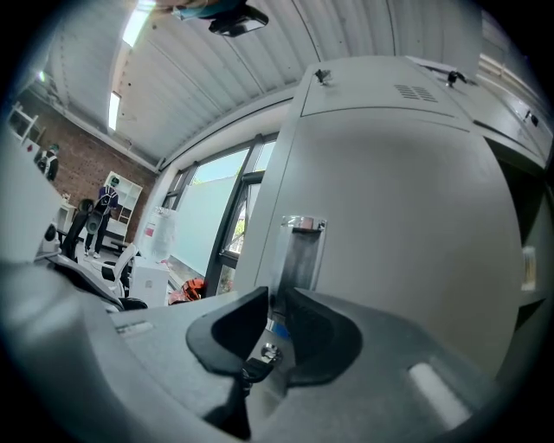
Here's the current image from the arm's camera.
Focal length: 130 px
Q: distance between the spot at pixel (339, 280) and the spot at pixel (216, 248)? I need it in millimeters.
1277
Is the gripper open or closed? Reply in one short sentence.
The gripper is partly open, with a narrow gap between its black fingers.
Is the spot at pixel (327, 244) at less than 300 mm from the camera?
yes
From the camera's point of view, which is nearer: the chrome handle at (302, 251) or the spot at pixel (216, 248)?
chrome handle at (302, 251)
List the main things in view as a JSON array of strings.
["gripper with black fingers", "grey cabinet", "shiny metal handle", "windows", "ceiling lights", "people", "white shelves", "brick wall", "chair"]
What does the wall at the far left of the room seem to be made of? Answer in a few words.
Reddish-brown brick
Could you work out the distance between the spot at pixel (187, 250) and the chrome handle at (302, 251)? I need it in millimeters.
2028
